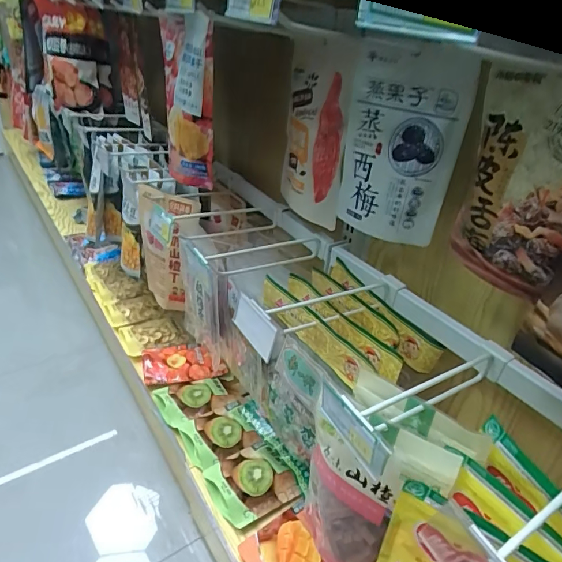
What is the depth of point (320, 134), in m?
0.56
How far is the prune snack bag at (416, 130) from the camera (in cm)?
48.2
